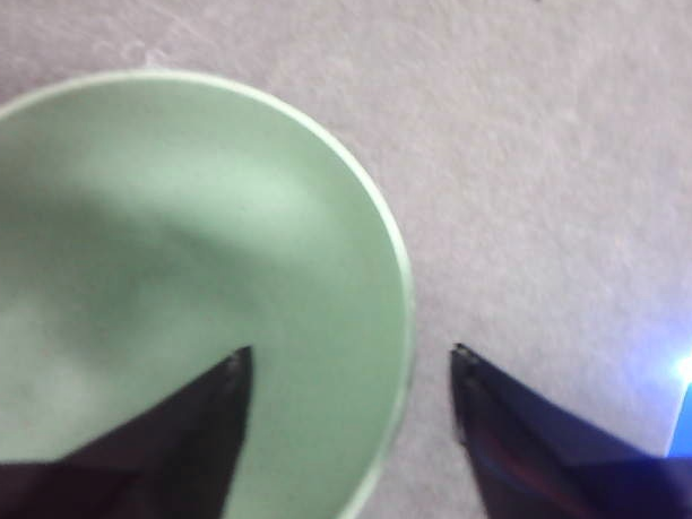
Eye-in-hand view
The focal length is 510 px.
How much more remote from the camera is the surface at [594, 377] than the surface at [136, 148]?
=> The surface at [594, 377] sits 65 millimeters further back.
How much more remote from the camera is the surface at [643, 208] than the surface at [501, 374]?
=> The surface at [643, 208] sits 145 millimeters further back.
Need depth of the surface at [447, 502] from the camera.
=> The depth is 242 millimeters.
what is distance of the surface at [217, 55] to the camera
=> Somewhere near 267 millimeters.
Estimate depth: the surface at [400, 500].
=> Its depth is about 242 millimeters.
What's the as-the-crow-flies distance from the surface at [400, 500] to the surface at [594, 377]?
=> My estimate is 110 millimeters.
